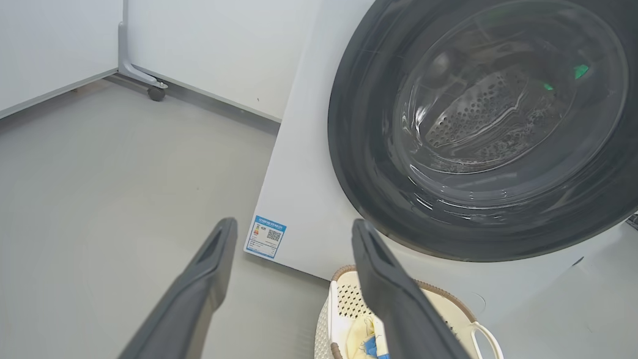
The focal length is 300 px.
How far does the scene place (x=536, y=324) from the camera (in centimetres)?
82.9

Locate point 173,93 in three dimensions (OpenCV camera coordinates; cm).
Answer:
(-58.7, -34.5, 117.1)

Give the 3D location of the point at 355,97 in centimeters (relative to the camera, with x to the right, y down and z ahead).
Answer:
(4.9, -11.1, 41.7)

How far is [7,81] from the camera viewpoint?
62.2cm

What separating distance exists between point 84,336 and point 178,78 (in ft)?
2.985

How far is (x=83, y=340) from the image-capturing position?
1.369 feet

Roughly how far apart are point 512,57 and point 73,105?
1.140 metres

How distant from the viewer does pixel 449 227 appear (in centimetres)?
50.8

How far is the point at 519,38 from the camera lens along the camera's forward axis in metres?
0.409

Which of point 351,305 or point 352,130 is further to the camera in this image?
point 351,305

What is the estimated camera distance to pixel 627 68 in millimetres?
384

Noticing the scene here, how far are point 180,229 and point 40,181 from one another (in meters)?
0.332

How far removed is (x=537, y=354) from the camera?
2.426 feet

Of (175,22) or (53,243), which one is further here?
(175,22)

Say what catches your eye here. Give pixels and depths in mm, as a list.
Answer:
- door (514, 117): 482 mm

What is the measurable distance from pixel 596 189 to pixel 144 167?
0.921 meters

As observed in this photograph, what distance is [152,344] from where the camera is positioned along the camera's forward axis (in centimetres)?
5.8

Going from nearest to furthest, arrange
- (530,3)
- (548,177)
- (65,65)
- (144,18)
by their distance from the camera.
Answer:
(530,3)
(548,177)
(65,65)
(144,18)
